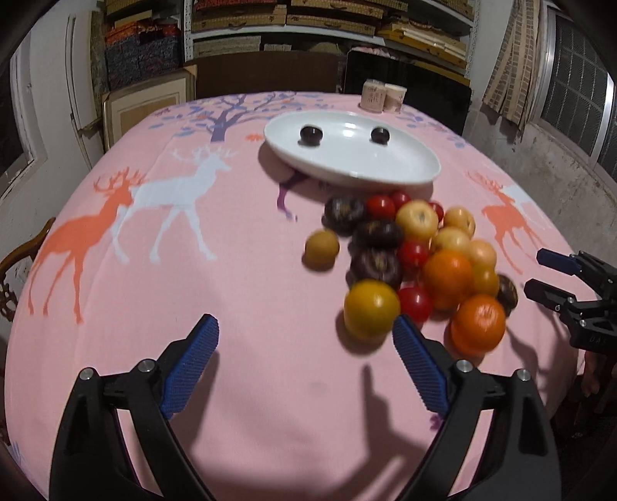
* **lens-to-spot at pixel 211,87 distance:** 41 inches
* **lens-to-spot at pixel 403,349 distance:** 4 inches
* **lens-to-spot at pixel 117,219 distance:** 8 inches
